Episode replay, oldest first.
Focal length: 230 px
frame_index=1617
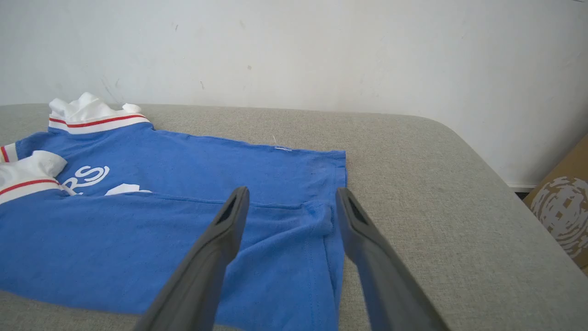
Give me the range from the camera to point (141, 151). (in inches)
approx. 12.0 in
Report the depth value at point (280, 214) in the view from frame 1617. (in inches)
approx. 9.3 in
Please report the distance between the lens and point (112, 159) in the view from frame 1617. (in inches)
approx. 11.3 in
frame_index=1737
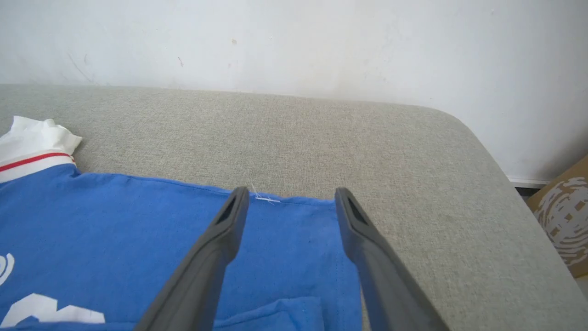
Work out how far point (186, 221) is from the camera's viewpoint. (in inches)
approx. 8.1 in
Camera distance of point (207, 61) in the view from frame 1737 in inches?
approx. 18.8 in
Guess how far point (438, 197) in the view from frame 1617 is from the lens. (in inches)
approx. 10.7 in
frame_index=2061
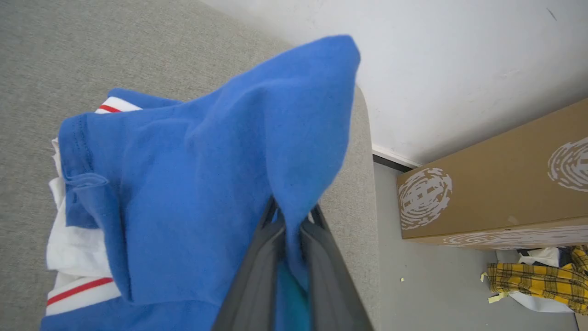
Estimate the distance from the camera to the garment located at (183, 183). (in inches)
approx. 5.3 in
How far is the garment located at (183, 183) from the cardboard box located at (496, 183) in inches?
approx. 27.2 in
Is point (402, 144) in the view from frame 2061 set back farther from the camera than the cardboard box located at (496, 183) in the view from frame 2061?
yes
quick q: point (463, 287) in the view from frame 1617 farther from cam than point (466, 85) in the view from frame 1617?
no
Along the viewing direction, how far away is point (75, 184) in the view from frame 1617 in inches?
approx. 10.0 in
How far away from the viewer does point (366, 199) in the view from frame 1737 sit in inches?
approx. 9.4 in
